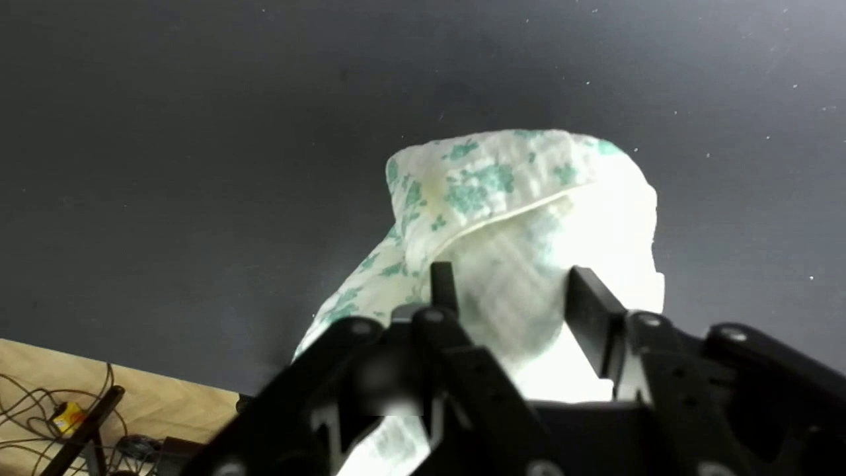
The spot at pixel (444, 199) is 15 centimeters above the table.
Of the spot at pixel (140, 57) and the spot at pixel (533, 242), the spot at pixel (533, 242) is higher.
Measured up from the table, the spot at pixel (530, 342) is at 19 centimeters.
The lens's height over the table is 30 centimeters.
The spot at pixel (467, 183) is 15 centimeters above the table.
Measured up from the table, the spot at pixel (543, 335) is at 18 centimeters.
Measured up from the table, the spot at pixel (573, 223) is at 16 centimeters.
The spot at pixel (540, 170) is 15 centimeters above the table.
